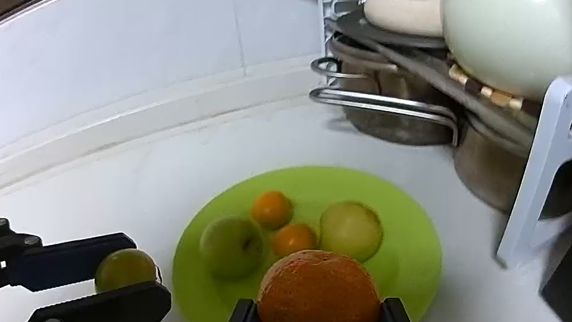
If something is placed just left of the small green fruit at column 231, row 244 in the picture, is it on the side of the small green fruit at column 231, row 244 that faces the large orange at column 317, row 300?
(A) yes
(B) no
(B)
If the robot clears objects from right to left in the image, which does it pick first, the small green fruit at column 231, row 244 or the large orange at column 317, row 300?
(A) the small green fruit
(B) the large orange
(B)
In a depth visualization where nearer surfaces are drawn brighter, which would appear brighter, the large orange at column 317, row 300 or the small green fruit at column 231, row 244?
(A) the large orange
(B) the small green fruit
(A)
